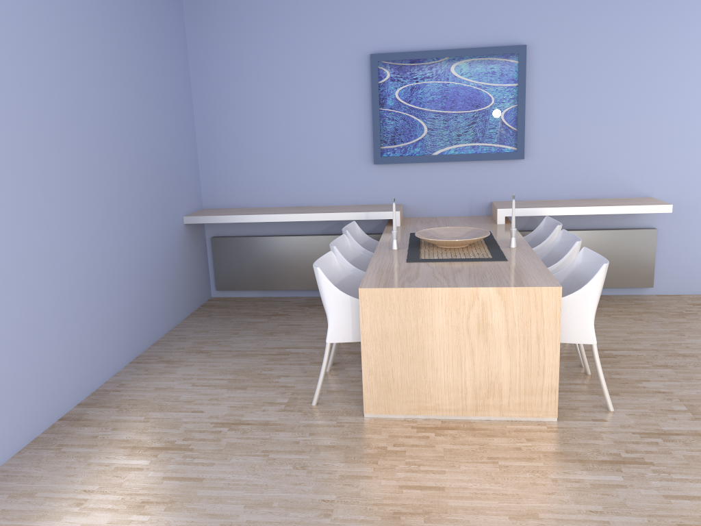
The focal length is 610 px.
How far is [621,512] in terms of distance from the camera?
7.84ft

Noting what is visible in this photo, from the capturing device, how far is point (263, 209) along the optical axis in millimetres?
5365

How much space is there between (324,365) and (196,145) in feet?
9.44

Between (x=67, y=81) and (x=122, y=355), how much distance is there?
5.81 feet

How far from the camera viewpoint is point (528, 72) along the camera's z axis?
4.95 m

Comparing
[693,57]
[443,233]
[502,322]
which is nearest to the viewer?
[502,322]

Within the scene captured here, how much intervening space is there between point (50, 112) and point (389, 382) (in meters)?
2.37

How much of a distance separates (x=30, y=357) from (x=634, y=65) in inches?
187

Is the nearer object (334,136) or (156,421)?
(156,421)

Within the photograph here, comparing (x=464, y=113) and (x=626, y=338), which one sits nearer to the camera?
(x=626, y=338)

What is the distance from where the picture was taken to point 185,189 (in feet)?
17.0

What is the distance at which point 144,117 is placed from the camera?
4456 millimetres

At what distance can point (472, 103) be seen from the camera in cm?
499

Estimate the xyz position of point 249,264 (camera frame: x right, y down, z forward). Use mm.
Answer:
(-922, 9, 5545)

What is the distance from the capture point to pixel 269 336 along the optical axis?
4590mm

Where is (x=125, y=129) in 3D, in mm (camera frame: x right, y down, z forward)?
(-1547, -916, 4176)

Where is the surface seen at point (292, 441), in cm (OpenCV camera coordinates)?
(-29, 89, 304)

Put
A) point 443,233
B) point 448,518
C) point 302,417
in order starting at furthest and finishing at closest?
point 443,233 > point 302,417 > point 448,518

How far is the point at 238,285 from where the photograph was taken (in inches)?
221

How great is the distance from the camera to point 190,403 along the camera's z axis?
11.6 feet

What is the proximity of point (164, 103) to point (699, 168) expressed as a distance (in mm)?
4335

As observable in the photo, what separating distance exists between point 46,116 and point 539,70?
12.0 ft

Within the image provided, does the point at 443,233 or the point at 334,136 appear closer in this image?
the point at 443,233
